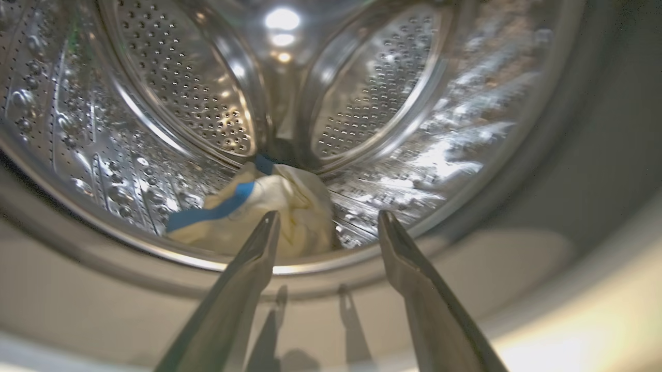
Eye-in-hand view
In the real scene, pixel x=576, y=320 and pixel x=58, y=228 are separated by 13 inches, point to point.
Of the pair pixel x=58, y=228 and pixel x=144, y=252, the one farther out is pixel x=144, y=252.
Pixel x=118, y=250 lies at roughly 7 inches from the camera.
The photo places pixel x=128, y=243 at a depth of 7 inches.
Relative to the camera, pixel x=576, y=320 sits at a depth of 6 inches.
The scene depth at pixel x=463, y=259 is 5 inches.
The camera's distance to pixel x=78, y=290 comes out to 5 inches.
